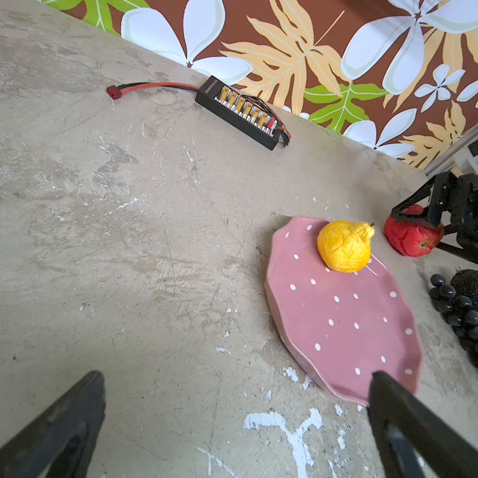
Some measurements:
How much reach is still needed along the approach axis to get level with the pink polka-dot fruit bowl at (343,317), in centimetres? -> Approx. 15.2 centimetres.
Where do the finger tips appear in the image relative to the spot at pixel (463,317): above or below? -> Below.
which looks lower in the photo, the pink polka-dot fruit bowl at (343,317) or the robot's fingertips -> The robot's fingertips.
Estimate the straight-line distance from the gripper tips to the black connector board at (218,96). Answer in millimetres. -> Approx. 403 millimetres.
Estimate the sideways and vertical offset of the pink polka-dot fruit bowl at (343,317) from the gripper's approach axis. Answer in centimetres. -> Right by 11.2 centimetres; down by 11.0 centimetres.
